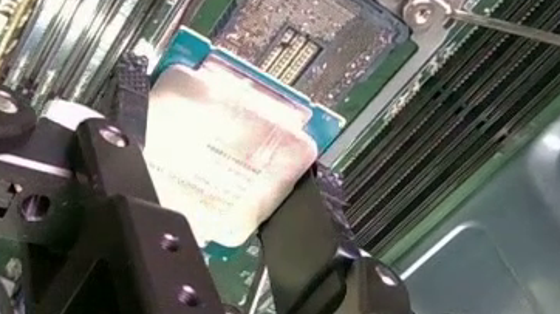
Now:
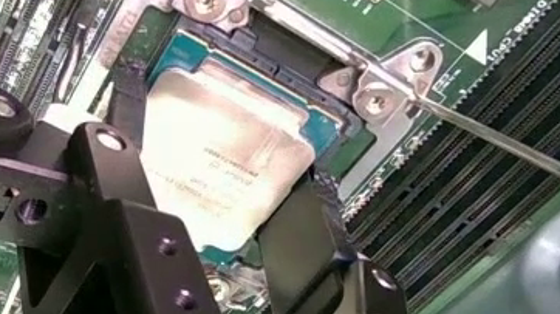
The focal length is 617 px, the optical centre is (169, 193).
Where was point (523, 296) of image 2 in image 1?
[530, 184]
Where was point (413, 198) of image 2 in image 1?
[443, 100]
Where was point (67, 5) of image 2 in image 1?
out of view
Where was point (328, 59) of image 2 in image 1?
out of view
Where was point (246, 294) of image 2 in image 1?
hidden
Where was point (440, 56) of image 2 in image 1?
out of view
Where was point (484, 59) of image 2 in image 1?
out of view
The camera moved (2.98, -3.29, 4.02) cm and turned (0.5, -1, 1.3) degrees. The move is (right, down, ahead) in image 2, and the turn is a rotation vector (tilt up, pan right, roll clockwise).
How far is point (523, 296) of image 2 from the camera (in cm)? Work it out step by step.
Same point in image 1: (530, 184)
Lens distortion: small
Corrected for the turn = (530, 184) rotated by (-0.5, 1, -1.3) degrees = (544, 181)
Parallax in y = 181 - 296 = -115 px
Pixels from centre = 181 - 193 = -12 px
Depth = (focal length * move down - pixels from centre * move ahead) / parallax = (617 * (-3.29) - (-12) * 4.02) / (-115) = (-2029.93 - (-48.24)) / (-115) = -1981.69 / (-115) = 17.2 cm
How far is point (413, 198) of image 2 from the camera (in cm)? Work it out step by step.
Same point in image 1: (443, 100)
Lens distortion: small
Corrected for the turn = (443, 100) rotated by (-0.5, 1, -1.3) degrees = (453, 98)
Parallax in y = 98 - 198 = -100 px
Pixels from centre = 98 - 193 = -95 px
Depth = (focal length * move down - pixels from centre * move ahead) / parallax = (617 * (-3.29) - (-95) * 4.02) / (-100) = (-2029.93 - (-381.9)) / (-100) = -1648.03 / (-100) = 16.5 cm
